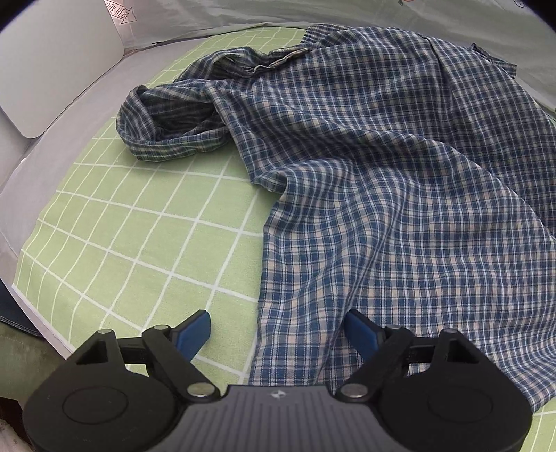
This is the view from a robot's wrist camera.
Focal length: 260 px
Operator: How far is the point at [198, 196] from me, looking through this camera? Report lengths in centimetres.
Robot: 20.7 centimetres
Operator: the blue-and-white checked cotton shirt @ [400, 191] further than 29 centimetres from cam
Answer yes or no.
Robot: No
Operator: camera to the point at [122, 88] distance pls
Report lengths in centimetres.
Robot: 35.3 centimetres
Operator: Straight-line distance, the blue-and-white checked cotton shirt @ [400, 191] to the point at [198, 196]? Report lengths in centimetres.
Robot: 16.2 centimetres
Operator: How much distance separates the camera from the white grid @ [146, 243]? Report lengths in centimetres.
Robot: 19.3 centimetres
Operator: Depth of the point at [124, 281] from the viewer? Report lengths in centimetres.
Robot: 18.0 centimetres
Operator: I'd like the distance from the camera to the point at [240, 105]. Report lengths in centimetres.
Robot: 18.4 centimetres
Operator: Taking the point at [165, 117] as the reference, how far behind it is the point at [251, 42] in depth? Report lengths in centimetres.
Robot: 15.3 centimetres
